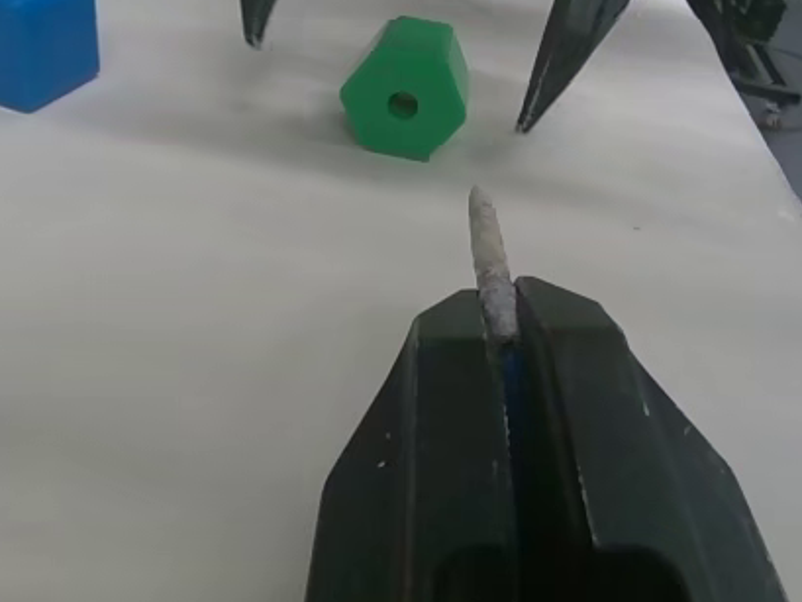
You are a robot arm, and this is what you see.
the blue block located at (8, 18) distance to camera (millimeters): 176
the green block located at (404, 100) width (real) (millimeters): 29
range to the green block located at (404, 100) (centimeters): 20.0
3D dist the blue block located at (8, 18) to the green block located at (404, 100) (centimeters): 9.5
